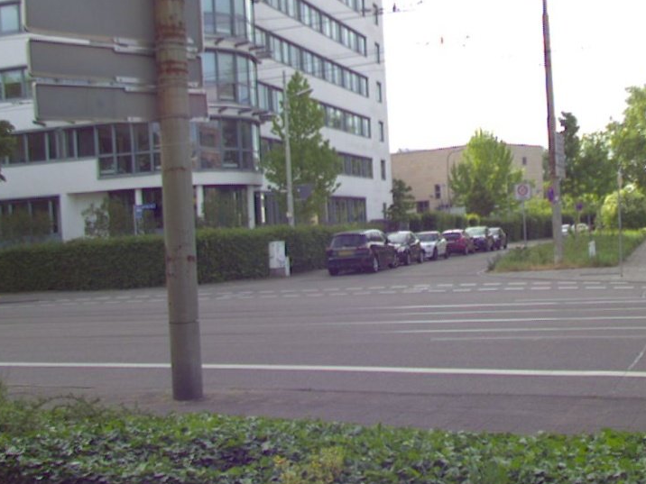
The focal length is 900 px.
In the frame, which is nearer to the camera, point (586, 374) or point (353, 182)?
point (586, 374)

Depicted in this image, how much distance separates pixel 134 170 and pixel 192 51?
33.0m

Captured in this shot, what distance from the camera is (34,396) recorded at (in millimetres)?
10831

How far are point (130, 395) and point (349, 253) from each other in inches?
922

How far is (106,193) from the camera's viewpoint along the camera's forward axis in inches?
1669

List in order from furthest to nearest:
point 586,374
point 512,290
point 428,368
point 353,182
point 353,182
point 512,290
point 428,368
point 586,374

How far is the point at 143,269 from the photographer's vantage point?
1279 inches

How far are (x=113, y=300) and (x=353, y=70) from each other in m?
40.9

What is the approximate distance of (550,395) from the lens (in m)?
9.26

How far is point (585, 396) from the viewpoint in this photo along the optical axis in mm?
9110

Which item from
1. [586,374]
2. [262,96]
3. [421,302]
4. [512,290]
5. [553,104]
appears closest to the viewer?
[586,374]

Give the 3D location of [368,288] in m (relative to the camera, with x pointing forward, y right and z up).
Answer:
(27.77, 1.43, -1.40)

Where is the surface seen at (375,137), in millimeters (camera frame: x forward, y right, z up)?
(71892, 4298, 8147)

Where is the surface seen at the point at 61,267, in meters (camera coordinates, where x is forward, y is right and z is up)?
(33.50, -9.54, -0.90)

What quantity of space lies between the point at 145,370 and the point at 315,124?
1210 inches

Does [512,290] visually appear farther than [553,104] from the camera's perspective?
No

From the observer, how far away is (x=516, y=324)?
50.6ft

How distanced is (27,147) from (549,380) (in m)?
38.5

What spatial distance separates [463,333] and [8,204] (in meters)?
34.7

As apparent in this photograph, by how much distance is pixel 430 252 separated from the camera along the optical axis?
43.6 m

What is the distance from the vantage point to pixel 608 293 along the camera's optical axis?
69.7ft

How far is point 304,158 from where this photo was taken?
41323 mm

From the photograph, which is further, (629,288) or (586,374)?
(629,288)
